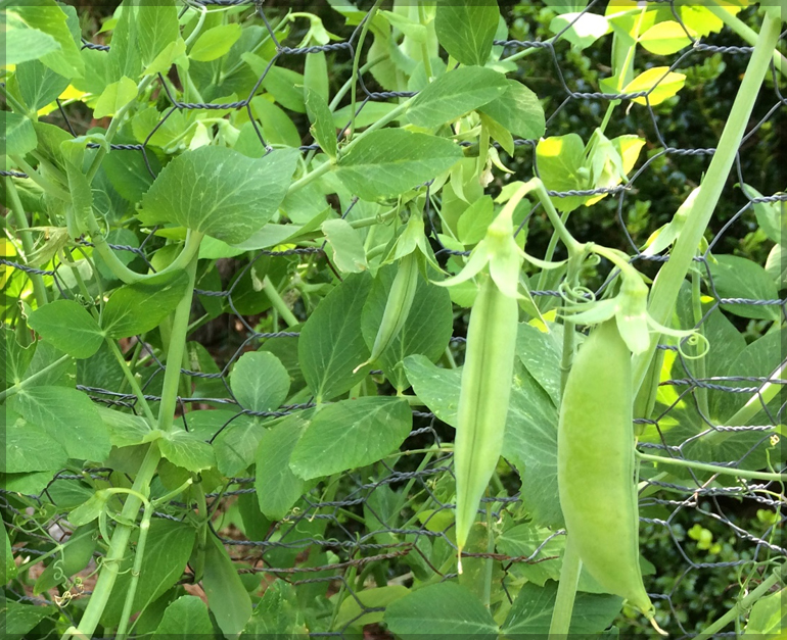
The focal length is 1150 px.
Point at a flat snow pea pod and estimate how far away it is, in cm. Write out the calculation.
Position in the image: (603, 466)
Opposite edges: (594, 332), (612, 592)
Apparent span = √((612 − 594)² + (592 − 332)²) = 261 px
True span ≈ 6.5 cm
Distance from the camera = focal length × true span ÷ apparent span = 1150 × 6.5 ÷ 261 = 28.6 cm
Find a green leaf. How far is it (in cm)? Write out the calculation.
Position in the image: (220, 191)
Opposite edges: (142, 203), (291, 179)
Apparent span = √((291 − 142)² + (203 − 179)²) = 151 px
True span ≈ 4.6 cm
Distance from the camera = focal length × true span ÷ apparent span = 1150 × 4.6 ÷ 151 = 35.0 cm
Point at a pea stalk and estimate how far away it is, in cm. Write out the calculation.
Position in the image: (706, 192)
Opposite edges: (636, 391), (777, 20)
Apparent span = √((777 − 636)² + (391 − 20)²) = 397 px
True span ≈ 11.0 cm
Distance from the camera = focal length × true span ÷ apparent span = 1150 × 11.0 ÷ 397 = 31.9 cm
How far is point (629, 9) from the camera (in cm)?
38.7
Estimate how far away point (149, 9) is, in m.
0.335
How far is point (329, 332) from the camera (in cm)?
38.5
